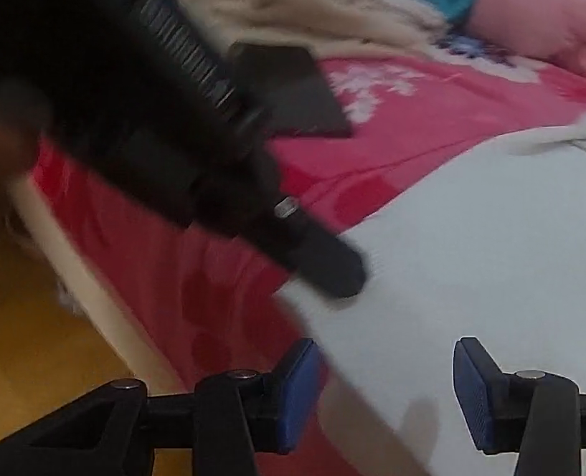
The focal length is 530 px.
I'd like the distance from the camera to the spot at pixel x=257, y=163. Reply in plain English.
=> It's about 13.8 centimeters away.
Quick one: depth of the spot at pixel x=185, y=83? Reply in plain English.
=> 12.1 centimeters, roughly.
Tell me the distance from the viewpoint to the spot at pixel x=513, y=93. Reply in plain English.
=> 53.1 centimeters or so.
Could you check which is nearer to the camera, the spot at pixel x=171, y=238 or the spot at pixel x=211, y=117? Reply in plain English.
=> The closer one is the spot at pixel x=211, y=117.
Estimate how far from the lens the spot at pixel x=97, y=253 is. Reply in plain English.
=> Its depth is about 45.6 centimeters.
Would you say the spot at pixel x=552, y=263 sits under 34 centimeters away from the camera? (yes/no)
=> Yes
